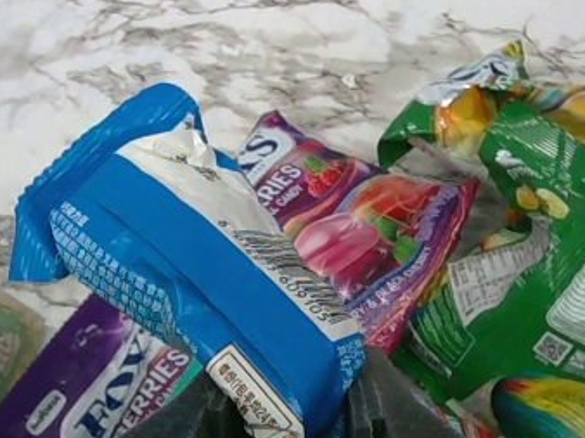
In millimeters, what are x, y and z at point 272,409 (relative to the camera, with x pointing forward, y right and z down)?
(113, -3, 32)

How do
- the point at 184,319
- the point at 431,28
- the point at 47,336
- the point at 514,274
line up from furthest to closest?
the point at 431,28
the point at 47,336
the point at 514,274
the point at 184,319

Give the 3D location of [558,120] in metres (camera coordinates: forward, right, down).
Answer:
(0.329, 0.130, -0.048)

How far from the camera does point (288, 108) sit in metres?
0.435

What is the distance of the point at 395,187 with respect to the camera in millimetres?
371

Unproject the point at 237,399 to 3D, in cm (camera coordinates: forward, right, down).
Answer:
(11.4, -0.9, 3.0)

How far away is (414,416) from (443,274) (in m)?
0.231

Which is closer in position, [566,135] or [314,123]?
[566,135]

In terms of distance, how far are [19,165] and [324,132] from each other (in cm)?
19.3

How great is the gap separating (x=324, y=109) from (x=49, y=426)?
24.0 centimetres

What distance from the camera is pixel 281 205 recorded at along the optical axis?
1.138ft

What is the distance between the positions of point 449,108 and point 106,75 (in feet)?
0.805

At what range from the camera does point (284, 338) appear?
0.118 m

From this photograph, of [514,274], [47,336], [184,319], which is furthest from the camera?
[47,336]

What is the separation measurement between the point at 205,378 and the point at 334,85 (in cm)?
34.3

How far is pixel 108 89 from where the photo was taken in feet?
1.525

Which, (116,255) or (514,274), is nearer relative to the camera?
(116,255)

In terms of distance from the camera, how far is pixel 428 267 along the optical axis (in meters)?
0.316

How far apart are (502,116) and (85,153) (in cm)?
22.4

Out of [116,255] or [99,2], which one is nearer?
[116,255]

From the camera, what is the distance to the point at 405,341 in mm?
313

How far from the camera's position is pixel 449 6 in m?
0.464

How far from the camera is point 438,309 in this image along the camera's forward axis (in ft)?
1.003
